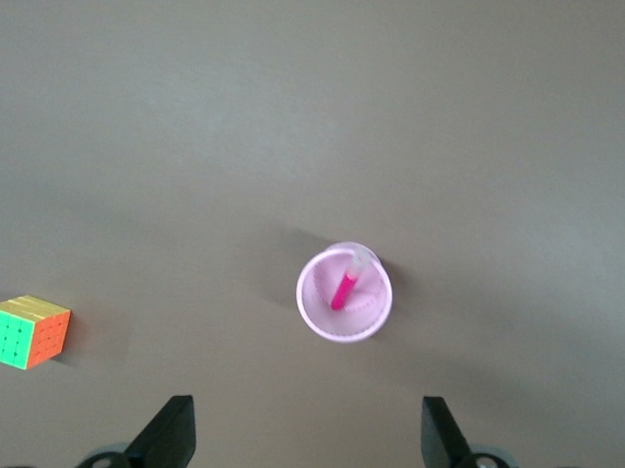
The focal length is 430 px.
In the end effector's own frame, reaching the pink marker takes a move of 1.3 inches right, 1.9 inches up and 8.7 inches forward.
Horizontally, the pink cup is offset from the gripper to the right.
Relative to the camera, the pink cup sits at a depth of 18.2 inches.
